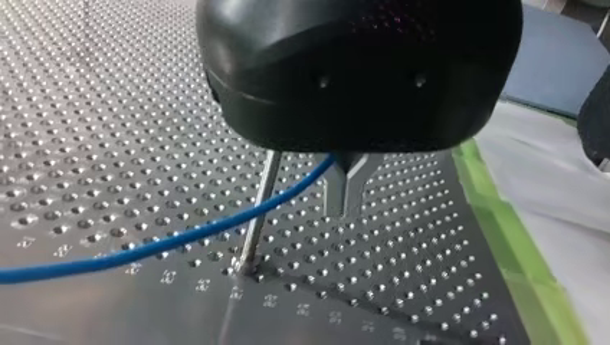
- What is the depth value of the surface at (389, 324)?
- It's about 26.6 cm away.
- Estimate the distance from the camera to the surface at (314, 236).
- 31.8 cm from the camera.
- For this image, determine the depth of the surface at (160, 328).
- 22.1 cm, roughly.
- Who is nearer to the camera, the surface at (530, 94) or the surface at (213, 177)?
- The surface at (213, 177).
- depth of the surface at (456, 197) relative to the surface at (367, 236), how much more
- The gap is 9.4 cm.
